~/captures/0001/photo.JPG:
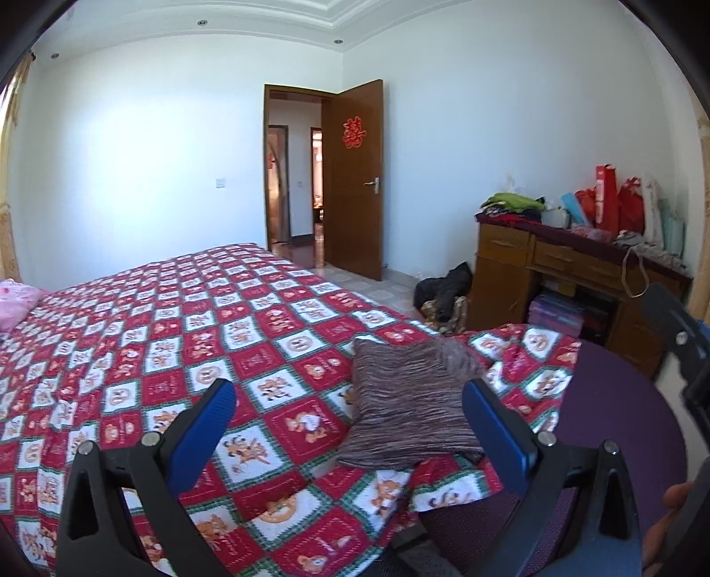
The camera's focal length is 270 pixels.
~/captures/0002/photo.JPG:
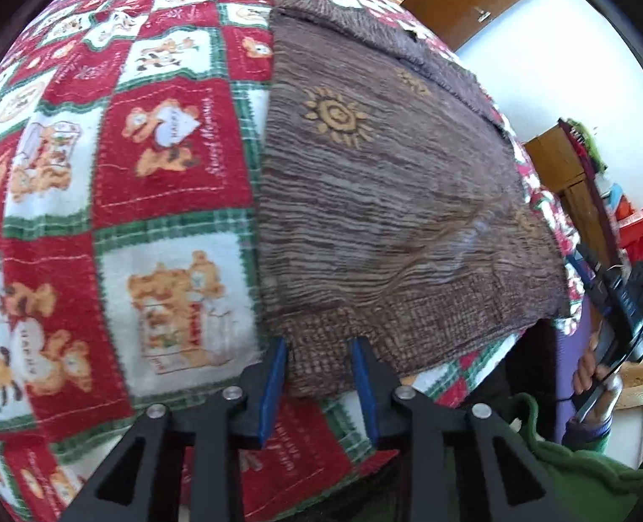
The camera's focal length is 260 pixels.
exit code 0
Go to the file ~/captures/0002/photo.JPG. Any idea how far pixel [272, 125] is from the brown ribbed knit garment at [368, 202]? approx. 7 centimetres
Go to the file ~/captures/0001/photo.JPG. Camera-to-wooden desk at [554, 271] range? approx. 97 centimetres
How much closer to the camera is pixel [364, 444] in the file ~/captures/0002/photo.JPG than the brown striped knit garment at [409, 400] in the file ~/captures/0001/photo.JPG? 23 centimetres
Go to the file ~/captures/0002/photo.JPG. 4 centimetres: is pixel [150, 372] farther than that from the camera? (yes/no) yes
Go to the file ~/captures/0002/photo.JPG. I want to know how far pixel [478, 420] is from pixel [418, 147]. approx. 19 centimetres
